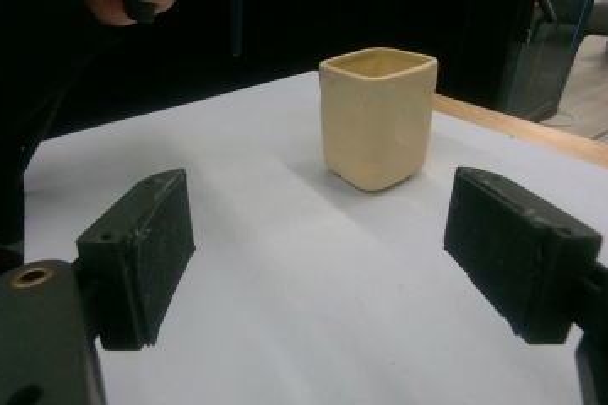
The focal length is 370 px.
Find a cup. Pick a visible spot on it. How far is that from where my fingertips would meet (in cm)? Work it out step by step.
Where the fingertips would meet: pixel (322, 223), depth ≈ 11.2 cm
Cup: pixel (377, 80), depth ≈ 28.1 cm
Forward = object depth - fingertip depth = 28.1 - 11.2 = 16.9 cm
Right of the fingertips ≈ 5.6 cm
Down from the fingertips ≈ -10.0 cm
Distance = √(forward² + right² + down²) = √(16.9² + 5.6² + (-10.0)²) = 20.4 cm
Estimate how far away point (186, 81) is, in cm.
72.6
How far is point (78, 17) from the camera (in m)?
0.332
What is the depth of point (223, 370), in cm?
21.2
